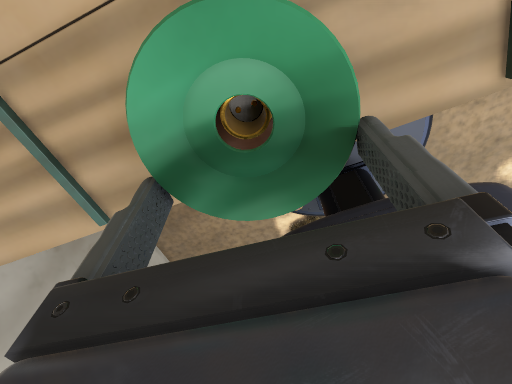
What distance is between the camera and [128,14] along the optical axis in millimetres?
186

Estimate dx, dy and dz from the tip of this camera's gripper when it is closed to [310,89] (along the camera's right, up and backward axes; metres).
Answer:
(0.026, 0.033, 0.022)

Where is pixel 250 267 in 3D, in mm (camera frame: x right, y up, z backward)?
(-1, -17, -64)

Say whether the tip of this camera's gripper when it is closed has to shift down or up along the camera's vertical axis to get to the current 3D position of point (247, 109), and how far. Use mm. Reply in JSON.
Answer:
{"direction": "up", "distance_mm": 37}

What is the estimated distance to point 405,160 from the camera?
100mm

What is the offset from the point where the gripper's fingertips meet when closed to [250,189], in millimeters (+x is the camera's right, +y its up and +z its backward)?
(-3, -14, -9)

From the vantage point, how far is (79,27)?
19.1cm

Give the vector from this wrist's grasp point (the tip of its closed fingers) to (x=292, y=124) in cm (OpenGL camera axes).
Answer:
(1.9, 2.0, 1.0)

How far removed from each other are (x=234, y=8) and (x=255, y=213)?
0.337ft

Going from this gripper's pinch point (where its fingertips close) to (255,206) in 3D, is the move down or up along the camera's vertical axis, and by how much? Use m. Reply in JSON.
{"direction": "down", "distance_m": 0.024}

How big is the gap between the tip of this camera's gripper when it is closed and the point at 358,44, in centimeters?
12.1

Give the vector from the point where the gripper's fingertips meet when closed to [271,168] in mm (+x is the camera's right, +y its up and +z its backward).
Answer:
(9, -2, -5)

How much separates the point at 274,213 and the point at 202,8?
0.11 metres

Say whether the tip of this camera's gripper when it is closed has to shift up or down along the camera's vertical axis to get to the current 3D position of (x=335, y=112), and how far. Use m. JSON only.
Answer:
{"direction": "up", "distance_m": 0.023}

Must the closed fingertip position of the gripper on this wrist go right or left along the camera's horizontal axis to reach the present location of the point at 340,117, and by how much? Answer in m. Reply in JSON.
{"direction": "right", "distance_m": 0.041}

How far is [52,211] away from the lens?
0.28m

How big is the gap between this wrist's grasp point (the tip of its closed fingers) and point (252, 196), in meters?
0.02

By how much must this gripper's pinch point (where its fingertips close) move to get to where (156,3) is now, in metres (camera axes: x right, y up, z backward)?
(-0.065, 0.108, -0.028)

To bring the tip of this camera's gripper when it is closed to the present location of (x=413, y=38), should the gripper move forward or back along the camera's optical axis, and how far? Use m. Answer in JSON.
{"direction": "forward", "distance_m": 0.038}

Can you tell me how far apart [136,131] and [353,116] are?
10.6cm
